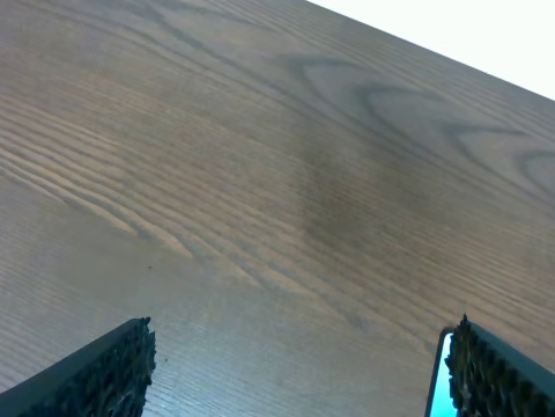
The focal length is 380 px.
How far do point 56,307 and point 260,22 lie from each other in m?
0.390

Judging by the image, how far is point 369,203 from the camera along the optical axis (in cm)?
40.2

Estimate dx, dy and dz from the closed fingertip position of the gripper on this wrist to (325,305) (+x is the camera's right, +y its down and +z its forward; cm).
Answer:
(4.2, 6.1, 27.1)

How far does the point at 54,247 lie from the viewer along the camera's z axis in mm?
375

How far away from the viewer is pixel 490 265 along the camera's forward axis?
0.383m

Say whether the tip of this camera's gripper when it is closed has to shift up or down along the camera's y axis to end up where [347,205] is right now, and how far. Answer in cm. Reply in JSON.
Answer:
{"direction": "up", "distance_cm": 3.7}

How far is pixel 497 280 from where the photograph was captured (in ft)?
1.241

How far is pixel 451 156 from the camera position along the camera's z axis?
0.423m

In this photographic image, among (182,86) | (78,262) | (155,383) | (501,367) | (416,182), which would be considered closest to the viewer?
(501,367)

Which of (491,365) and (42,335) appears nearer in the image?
(491,365)

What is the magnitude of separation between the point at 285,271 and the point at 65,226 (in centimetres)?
22.0

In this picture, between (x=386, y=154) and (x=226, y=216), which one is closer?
(x=226, y=216)

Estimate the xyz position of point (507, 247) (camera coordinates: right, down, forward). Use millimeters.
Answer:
(251, 42, 390)

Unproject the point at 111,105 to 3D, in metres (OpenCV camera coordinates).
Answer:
(-0.182, -0.113, 0.427)

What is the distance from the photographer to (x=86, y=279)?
14.43 inches

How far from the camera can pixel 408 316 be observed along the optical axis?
0.365 metres

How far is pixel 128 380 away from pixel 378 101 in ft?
1.390

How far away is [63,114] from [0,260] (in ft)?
0.530

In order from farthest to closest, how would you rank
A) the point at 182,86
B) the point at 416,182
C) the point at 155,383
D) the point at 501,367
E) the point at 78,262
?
1. the point at 182,86
2. the point at 416,182
3. the point at 78,262
4. the point at 155,383
5. the point at 501,367

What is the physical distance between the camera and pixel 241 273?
1.225 feet

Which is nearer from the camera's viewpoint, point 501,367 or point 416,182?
point 501,367

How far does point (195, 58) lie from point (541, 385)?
465 millimetres

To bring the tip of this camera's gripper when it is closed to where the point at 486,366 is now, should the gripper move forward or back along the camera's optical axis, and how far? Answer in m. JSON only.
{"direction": "back", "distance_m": 0.020}

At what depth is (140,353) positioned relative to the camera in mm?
93

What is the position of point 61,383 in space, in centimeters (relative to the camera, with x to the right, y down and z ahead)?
(-3.6, 3.0, 6.6)

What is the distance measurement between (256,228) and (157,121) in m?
0.164

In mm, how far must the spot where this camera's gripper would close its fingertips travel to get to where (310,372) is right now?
279
